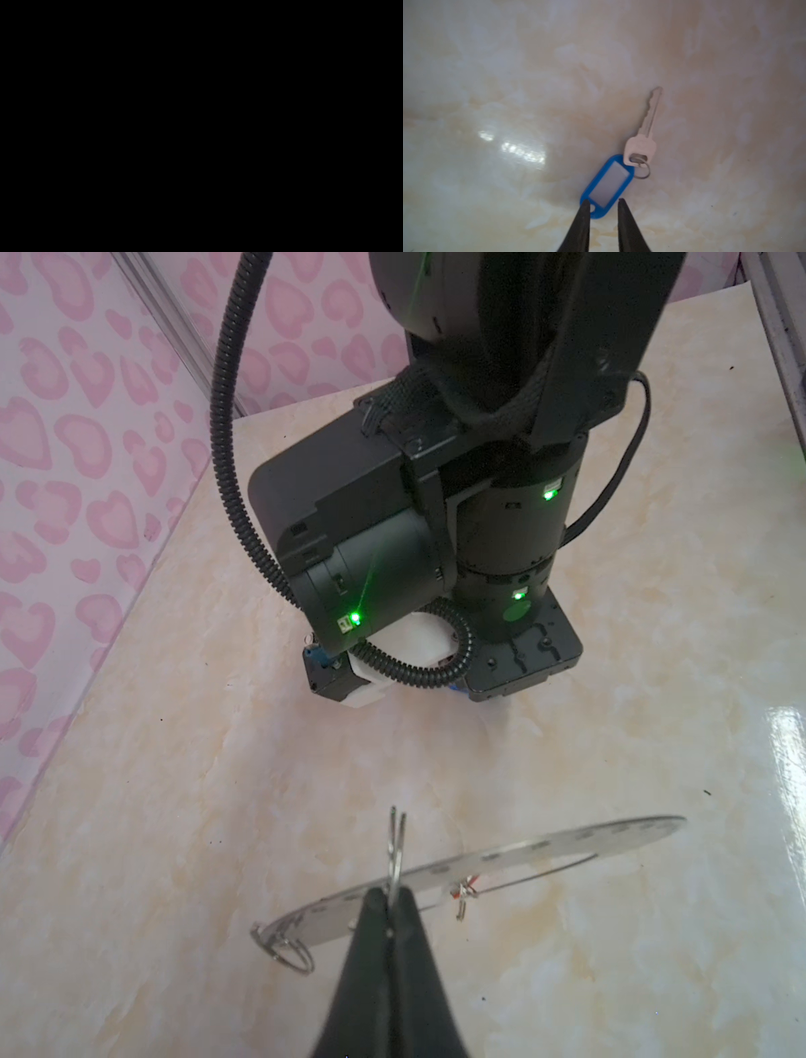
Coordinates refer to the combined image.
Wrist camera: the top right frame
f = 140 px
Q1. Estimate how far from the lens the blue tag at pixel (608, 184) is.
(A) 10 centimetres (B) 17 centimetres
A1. A

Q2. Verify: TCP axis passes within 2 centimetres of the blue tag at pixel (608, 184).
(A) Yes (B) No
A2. A

